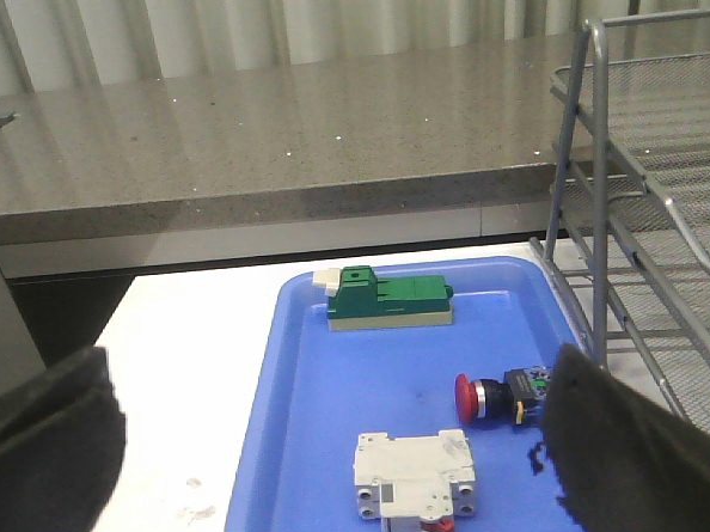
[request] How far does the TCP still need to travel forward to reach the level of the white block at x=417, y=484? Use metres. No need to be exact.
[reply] The white block at x=417, y=484: 0.19 m.
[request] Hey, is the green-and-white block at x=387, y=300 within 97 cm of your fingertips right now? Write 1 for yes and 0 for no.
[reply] 1
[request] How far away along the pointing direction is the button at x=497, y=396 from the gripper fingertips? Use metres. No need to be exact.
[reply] Approx. 0.27 m.
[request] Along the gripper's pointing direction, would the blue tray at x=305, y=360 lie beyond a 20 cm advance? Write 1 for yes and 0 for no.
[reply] 1
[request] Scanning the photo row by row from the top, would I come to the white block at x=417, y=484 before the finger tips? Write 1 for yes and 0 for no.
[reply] 0.
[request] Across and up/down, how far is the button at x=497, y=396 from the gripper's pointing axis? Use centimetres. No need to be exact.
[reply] The sideways and vertical offset from the gripper's axis to the button at x=497, y=396 is 12 cm to the right and 17 cm down.
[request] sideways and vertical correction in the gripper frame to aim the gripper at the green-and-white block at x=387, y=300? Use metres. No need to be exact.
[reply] The gripper should go 0.05 m to the right and 0.15 m down.
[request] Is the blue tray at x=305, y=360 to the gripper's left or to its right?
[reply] For the blue tray at x=305, y=360, it's left.
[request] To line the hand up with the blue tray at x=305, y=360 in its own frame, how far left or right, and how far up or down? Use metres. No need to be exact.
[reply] Aligning the claw with the blue tray at x=305, y=360 in the gripper's own frame takes 0.03 m to the left and 0.20 m down.
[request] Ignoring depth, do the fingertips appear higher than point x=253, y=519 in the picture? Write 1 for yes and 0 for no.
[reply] 1.
